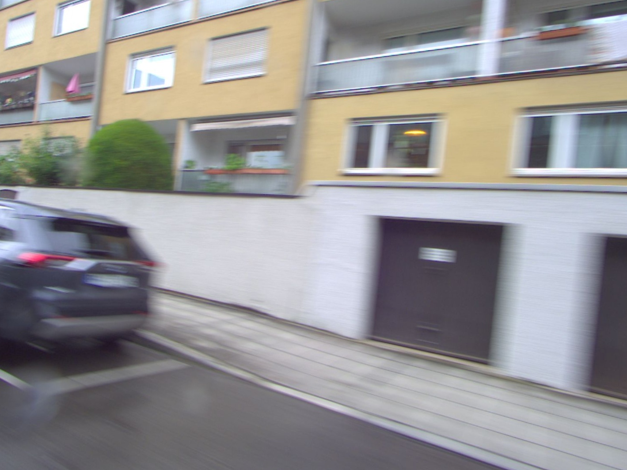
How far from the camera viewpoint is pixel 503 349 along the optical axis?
639cm

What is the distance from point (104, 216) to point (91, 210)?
0.52 metres

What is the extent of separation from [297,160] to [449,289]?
20.1ft

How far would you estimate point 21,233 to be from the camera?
4.42 meters

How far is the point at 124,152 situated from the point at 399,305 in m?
8.41

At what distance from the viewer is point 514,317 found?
20.9 ft

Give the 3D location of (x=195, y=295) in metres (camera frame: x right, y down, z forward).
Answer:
(-2.56, 1.25, 9.20)

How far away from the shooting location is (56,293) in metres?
4.10

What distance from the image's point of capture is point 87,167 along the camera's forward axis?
11696mm

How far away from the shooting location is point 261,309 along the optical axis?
8.37 meters

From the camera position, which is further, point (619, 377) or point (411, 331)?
point (411, 331)

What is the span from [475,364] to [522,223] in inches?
84.0

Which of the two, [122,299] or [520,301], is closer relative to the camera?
[122,299]

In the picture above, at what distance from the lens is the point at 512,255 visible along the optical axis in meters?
6.57

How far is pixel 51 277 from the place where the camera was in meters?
4.09

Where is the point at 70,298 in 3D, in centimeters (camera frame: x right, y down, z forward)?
(-244, 62, 420)

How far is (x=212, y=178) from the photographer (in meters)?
13.6

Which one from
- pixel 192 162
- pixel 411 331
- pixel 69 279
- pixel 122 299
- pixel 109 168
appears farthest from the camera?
pixel 192 162

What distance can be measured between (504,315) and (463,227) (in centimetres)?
141

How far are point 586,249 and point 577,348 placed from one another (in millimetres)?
1275

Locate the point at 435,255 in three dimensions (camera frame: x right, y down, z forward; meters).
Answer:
(1.98, 0.32, 7.27)

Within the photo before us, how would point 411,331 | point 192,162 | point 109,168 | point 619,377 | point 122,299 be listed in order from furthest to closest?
point 192,162 → point 109,168 → point 411,331 → point 619,377 → point 122,299

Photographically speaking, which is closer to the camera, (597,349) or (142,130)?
(597,349)
